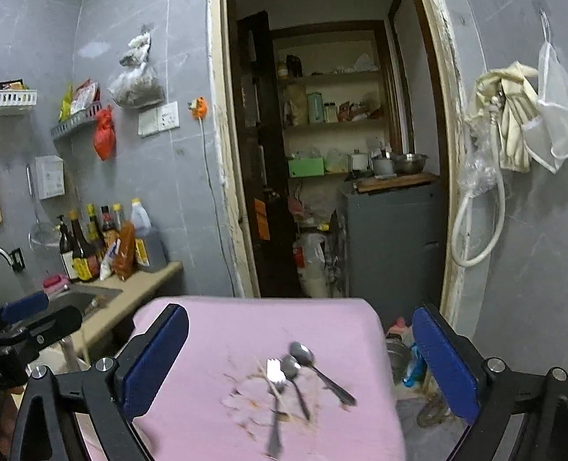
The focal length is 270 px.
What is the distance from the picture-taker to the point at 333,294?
187.8cm

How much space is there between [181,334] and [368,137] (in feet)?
6.971

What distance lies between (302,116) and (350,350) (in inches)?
73.07

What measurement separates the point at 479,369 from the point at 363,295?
4.092 feet

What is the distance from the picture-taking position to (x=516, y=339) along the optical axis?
1.635ft

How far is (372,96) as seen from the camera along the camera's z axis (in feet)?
6.073

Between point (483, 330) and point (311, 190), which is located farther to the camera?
point (311, 190)

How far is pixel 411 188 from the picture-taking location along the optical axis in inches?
42.27

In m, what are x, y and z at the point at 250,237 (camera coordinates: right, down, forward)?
(-0.114, 0.025, 0.910)

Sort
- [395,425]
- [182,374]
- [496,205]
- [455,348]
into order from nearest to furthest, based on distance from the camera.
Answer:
[455,348] < [395,425] < [182,374] < [496,205]

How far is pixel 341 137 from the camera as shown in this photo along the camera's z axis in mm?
1994

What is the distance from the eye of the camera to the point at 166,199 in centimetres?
87.0

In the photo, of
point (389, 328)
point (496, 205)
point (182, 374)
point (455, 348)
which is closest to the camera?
point (455, 348)

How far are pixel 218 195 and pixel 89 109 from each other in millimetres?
642

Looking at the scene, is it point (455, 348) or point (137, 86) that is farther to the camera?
point (137, 86)

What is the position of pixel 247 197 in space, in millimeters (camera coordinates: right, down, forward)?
(-124, -114, 915)

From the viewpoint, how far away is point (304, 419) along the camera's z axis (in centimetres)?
29.4

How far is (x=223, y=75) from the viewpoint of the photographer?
73.1cm

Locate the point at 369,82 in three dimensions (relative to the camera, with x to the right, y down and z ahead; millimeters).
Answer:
(662, -1172, 1823)

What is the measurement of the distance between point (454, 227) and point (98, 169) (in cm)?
126.3

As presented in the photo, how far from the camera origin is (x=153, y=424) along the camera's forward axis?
286 millimetres

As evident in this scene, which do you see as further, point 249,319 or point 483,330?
point 483,330

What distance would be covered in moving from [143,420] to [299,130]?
6.794 ft
